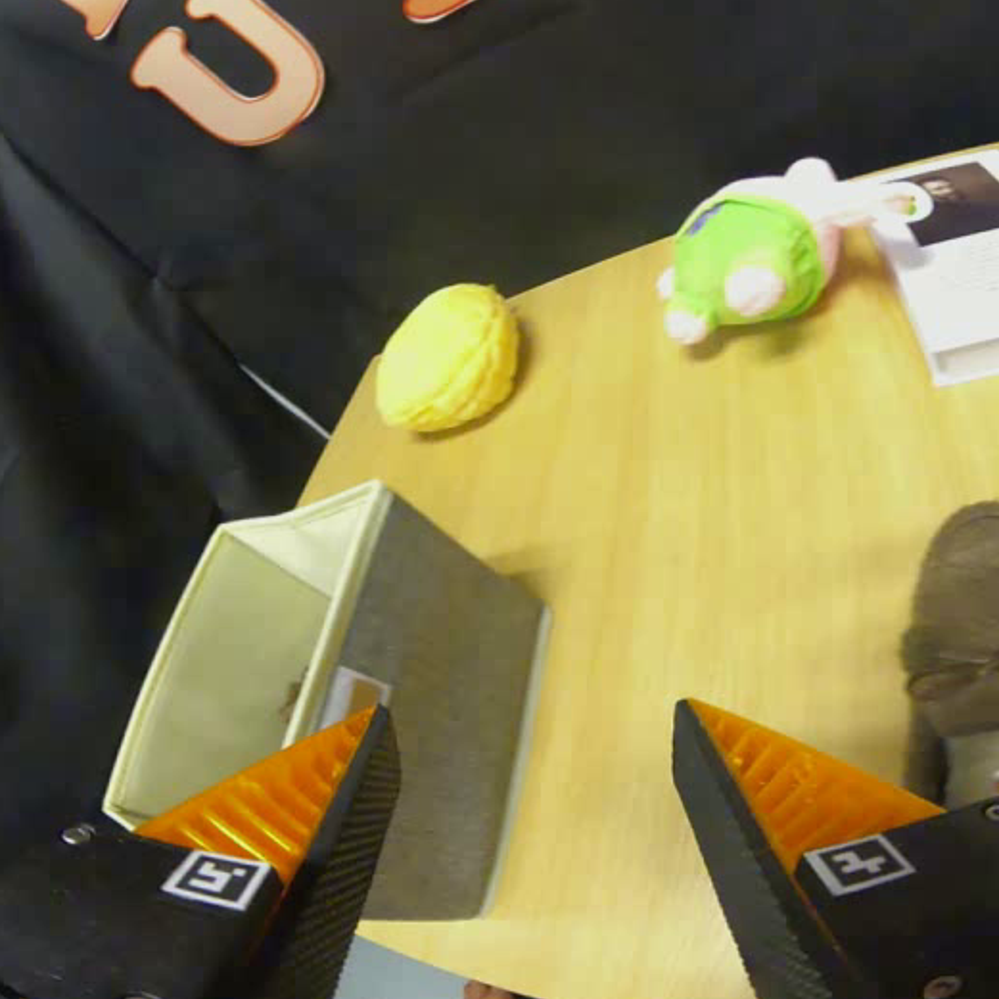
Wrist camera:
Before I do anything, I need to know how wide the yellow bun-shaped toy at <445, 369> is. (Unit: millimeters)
It measures about 130 millimeters.

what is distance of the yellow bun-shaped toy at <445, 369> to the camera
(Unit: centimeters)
It's 56.9 centimeters away.

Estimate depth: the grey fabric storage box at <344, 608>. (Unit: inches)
The camera is 10.1 inches from the grey fabric storage box at <344, 608>.

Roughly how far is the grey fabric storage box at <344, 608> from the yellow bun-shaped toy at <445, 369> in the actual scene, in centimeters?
Around 35.4 centimeters.

